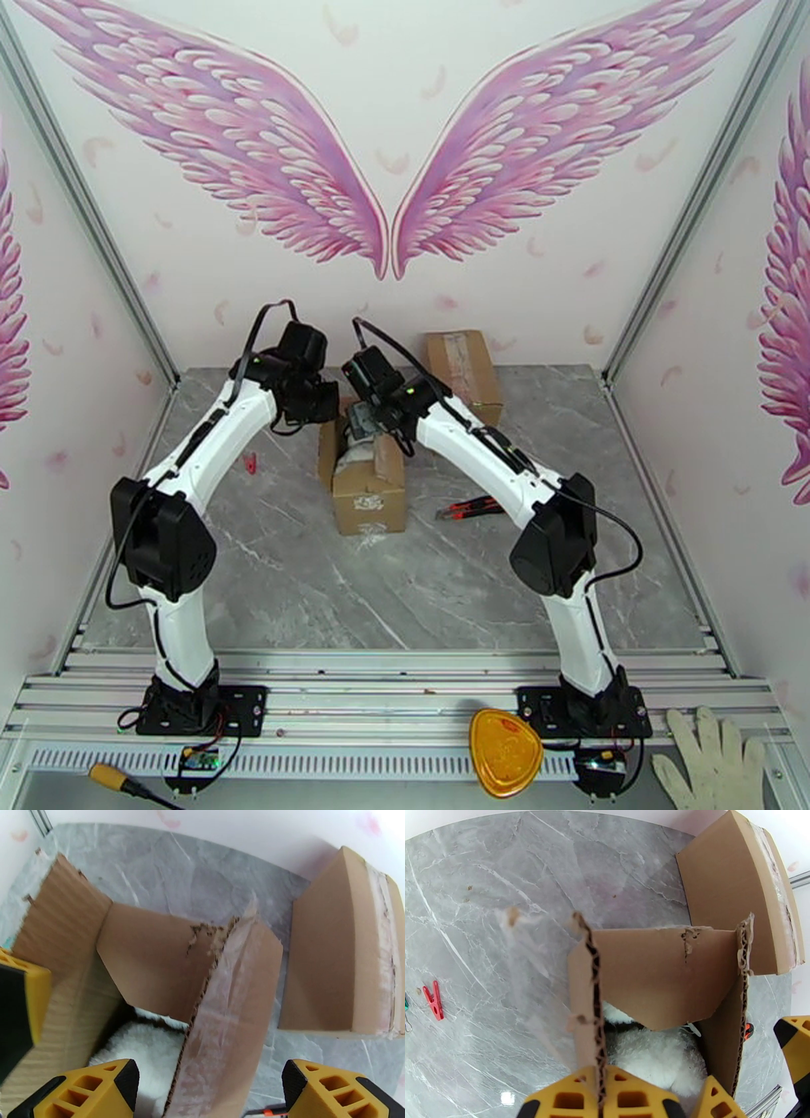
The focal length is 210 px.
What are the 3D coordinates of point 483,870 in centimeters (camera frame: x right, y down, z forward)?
(-18.0, -14.8, 25.7)

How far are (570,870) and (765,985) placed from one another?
493mm

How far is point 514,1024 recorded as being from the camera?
26.3cm

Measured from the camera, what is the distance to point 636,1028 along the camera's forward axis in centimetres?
19.1

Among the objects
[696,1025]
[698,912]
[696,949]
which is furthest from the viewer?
[698,912]

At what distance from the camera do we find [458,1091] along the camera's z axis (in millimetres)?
229

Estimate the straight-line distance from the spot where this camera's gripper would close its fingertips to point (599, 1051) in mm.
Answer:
37

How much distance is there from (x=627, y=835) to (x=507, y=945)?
0.269 metres

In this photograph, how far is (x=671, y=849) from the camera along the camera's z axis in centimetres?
34.0

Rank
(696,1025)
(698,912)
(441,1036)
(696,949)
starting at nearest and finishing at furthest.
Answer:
(696,949)
(696,1025)
(441,1036)
(698,912)

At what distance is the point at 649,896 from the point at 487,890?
0.249 meters

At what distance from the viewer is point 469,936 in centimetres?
25.1

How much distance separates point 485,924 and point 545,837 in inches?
6.48

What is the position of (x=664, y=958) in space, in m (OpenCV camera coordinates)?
(0.041, -0.007, 0.136)

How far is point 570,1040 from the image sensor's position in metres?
0.280

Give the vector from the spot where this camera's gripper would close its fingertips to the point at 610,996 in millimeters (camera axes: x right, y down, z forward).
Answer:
(3, -31, 40)

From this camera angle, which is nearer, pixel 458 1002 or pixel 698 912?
pixel 458 1002

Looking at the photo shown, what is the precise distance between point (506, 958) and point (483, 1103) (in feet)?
0.764

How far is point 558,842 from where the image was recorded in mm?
287

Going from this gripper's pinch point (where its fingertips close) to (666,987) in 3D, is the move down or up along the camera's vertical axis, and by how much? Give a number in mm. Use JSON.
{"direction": "up", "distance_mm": 36}

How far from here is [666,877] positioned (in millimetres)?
331

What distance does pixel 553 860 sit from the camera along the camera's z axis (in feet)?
0.934

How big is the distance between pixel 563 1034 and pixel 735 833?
36.6 centimetres

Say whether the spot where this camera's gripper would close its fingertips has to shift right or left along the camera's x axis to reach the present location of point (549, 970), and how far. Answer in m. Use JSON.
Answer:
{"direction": "left", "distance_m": 0.073}

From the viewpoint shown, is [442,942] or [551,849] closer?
[442,942]

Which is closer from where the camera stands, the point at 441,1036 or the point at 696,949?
the point at 696,949

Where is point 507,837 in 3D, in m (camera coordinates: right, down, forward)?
(-0.153, -0.211, 0.266)
